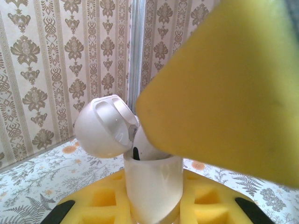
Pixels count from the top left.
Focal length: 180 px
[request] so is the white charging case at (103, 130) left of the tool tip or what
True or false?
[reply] True.
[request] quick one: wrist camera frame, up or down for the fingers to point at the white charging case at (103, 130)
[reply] Up.
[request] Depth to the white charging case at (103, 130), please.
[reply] 53 millimetres.
